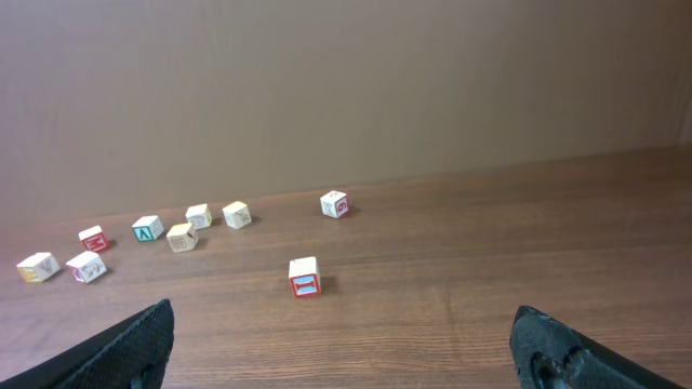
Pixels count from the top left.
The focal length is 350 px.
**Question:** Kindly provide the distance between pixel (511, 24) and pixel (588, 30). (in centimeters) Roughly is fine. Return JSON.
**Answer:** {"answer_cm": 12}

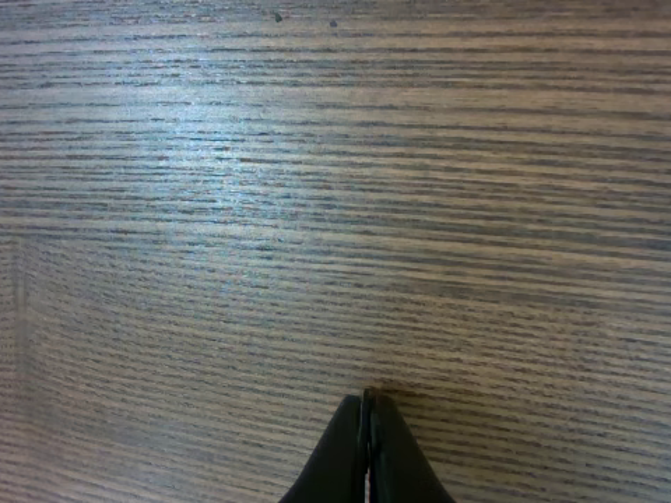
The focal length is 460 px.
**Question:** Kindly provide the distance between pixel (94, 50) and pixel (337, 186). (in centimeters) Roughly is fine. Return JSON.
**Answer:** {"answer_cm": 7}

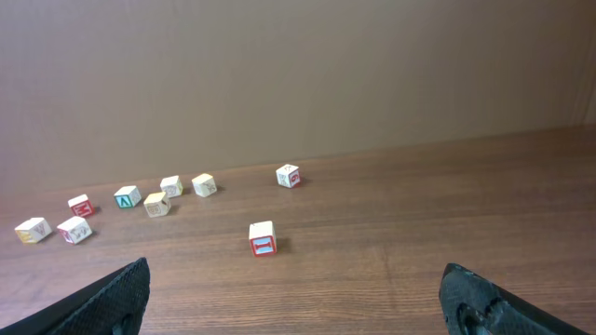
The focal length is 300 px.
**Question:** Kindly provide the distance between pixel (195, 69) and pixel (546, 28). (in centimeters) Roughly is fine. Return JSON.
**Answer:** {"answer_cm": 63}

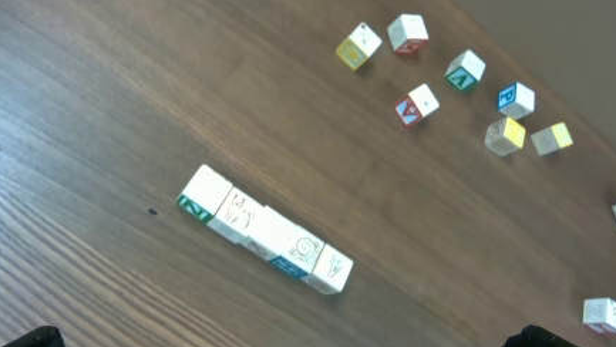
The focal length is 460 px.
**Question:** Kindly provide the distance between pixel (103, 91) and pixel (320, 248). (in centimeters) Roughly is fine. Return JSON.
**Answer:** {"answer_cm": 22}

